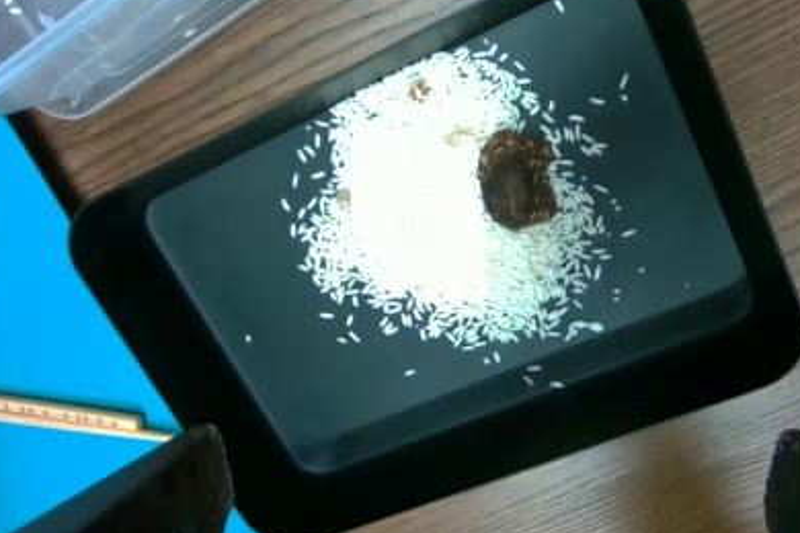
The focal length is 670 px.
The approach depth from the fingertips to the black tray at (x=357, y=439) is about 20 centimetres.
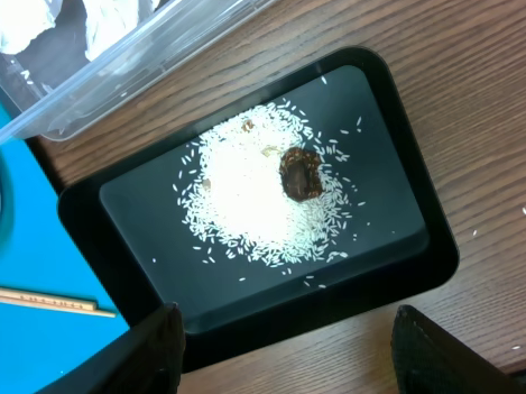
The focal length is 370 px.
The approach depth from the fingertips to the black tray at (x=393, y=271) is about 18 centimetres.
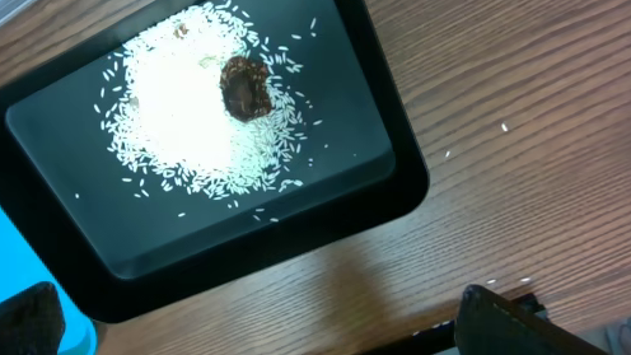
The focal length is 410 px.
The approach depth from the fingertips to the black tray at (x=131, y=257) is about 20 centimetres.
